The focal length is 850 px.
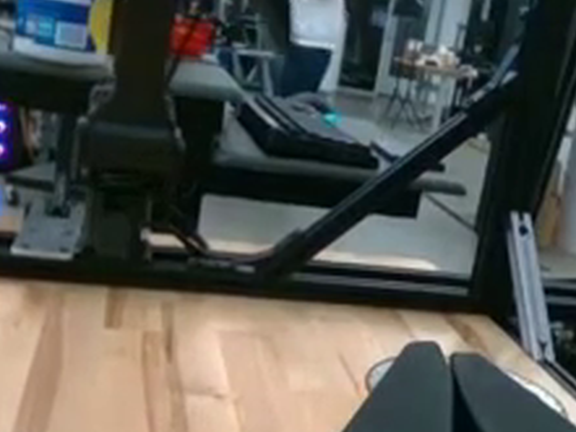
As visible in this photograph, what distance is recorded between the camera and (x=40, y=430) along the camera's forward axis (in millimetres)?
502

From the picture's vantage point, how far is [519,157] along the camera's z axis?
0.802m

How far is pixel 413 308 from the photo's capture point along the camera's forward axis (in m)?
0.831

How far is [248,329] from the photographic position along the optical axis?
71.0 cm

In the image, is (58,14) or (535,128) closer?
(535,128)

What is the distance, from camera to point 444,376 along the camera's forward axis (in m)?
0.093

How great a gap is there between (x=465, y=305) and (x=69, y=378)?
414 mm

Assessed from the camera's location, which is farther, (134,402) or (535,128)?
(535,128)

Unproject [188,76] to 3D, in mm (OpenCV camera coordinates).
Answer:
(-127, -184, 1147)

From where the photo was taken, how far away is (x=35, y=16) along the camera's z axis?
101.1 cm

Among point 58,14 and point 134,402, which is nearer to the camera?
point 134,402

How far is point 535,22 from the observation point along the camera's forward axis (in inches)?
30.50

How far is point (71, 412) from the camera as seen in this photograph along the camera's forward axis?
529 mm

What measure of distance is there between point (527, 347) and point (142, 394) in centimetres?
35.0

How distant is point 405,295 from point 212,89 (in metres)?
0.438

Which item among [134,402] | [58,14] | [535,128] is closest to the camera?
[134,402]

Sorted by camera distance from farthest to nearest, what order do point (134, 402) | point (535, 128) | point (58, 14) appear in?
point (58, 14) > point (535, 128) > point (134, 402)

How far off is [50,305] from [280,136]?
0.562 meters

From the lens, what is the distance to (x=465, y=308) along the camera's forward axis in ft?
2.741

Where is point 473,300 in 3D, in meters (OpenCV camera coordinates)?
(0.188, 0.085, 0.834)

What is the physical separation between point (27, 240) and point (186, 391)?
0.275m

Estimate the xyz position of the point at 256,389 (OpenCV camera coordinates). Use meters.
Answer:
(-0.020, 0.122, 0.598)

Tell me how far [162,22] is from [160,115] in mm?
77
